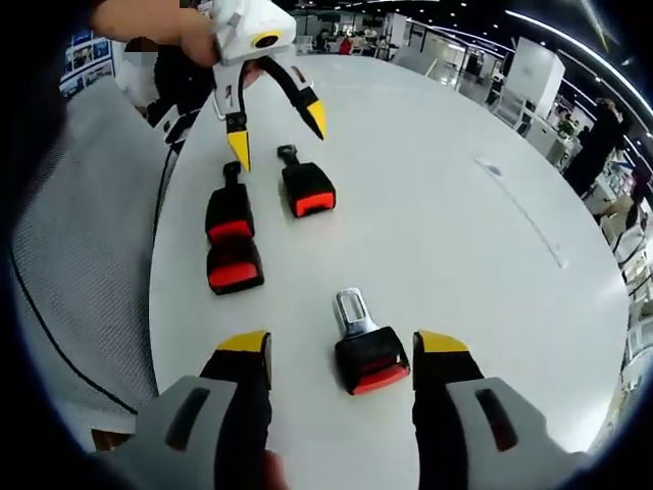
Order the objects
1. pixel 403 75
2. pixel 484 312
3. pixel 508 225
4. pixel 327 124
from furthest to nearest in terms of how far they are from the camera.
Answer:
pixel 403 75
pixel 327 124
pixel 508 225
pixel 484 312

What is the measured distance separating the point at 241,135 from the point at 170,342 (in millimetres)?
222

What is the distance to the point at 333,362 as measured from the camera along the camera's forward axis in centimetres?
15.6

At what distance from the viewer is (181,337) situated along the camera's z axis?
0.493ft

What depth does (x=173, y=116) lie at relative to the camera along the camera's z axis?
607 mm

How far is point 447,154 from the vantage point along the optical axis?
0.367 metres

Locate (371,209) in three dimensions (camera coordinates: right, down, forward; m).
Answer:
(0.047, -0.042, 0.259)

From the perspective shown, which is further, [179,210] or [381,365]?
[179,210]

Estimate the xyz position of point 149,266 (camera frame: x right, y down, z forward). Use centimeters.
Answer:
(-22.5, 2.8, 19.3)

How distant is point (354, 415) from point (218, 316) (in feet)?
0.472

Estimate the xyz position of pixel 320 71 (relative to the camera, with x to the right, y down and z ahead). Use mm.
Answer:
(-51, -703, 678)

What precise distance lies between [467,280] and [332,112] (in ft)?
1.370

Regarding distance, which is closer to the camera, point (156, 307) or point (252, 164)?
point (156, 307)

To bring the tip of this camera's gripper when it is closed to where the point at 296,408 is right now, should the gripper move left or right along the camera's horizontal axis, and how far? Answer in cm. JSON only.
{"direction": "left", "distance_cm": 3.3}

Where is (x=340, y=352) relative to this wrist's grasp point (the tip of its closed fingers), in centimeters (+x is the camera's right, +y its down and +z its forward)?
(0.1, 1.9, 2.2)

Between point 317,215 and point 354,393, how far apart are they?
7.34 inches

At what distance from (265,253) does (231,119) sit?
0.493 feet

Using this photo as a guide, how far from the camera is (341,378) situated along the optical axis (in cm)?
14.9

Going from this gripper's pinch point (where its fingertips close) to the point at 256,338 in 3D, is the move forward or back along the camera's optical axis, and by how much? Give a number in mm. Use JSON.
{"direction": "back", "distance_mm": 32}

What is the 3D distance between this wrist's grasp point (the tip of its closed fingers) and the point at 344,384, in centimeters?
5.4

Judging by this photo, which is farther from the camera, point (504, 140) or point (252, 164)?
point (504, 140)

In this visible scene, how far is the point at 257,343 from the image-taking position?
0.089 metres

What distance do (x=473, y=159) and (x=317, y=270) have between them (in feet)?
1.390

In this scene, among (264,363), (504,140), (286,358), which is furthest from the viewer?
(504,140)

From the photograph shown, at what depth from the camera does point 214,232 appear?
19.0 cm

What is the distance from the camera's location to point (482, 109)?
65.4cm

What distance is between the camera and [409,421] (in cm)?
12.5
